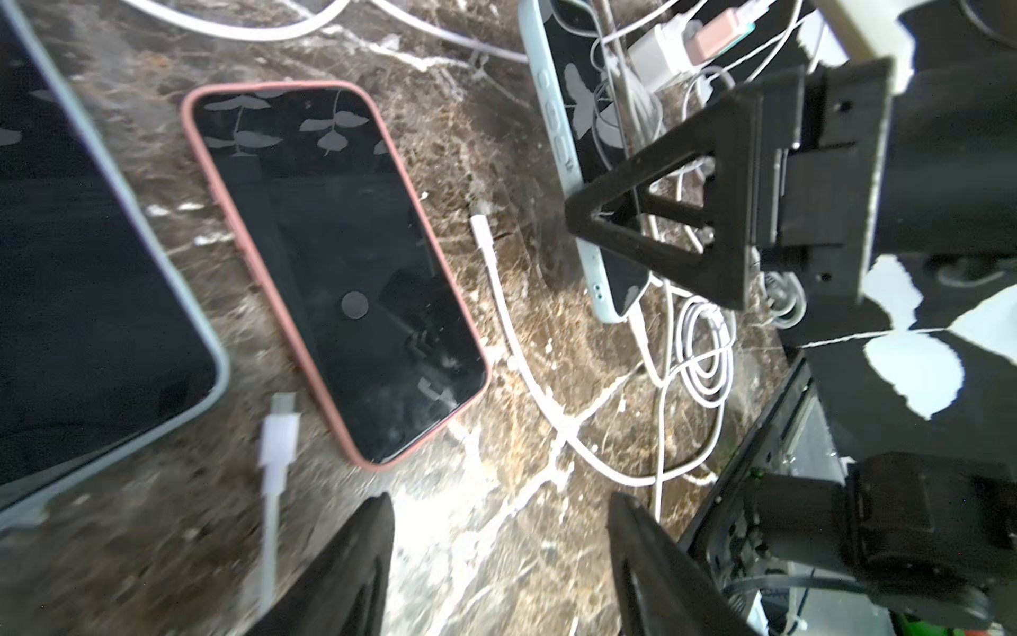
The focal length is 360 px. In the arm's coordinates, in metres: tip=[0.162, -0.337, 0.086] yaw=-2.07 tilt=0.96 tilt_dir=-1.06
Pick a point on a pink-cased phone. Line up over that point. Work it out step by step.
Pink-cased phone: at (330, 264)
Going straight down, the gripper lands at: (395, 479)
Error right in the picture ≈ -0.039 m
Error up in the picture ≈ 0.079 m
Picture right, in the arm's axes = (cos(yaw), sin(yaw)) = (cos(-2.07), sin(-2.07)) = (-0.479, -0.878)
Picture up, in the arm's axes = (-sin(yaw), cos(yaw)) = (0.878, -0.479)
Move = error right * picture right + error up * picture up = -0.039 * (-0.479, -0.878) + 0.079 * (0.878, -0.479) = (0.088, -0.004) m
Target = tip + move = (0.162, -0.337) + (0.088, -0.004) = (0.250, -0.341) m
Length of the move = sqrt(0.088^2 + (-0.004)^2) = 0.088 m
Already lined up (within 0.02 m)? 0.088 >= 0.02, so no
